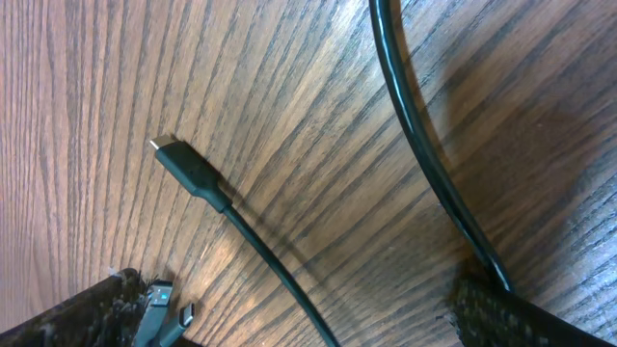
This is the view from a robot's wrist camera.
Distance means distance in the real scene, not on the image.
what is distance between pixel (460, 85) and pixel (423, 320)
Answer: ~7.8cm
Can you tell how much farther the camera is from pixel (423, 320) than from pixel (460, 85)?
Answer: About 2.7cm.
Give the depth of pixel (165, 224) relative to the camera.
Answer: Maybe 15.0cm.
